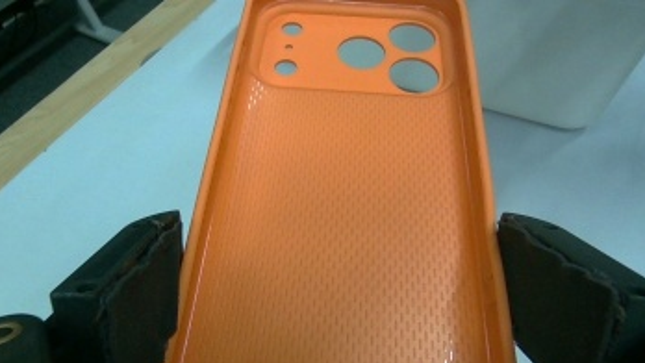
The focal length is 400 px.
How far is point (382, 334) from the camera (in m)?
0.086
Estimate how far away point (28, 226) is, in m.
0.294
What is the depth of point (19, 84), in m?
1.532
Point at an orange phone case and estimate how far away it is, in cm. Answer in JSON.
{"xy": [343, 230], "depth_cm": 9.7}
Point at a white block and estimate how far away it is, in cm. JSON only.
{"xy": [577, 56], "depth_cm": 22.3}
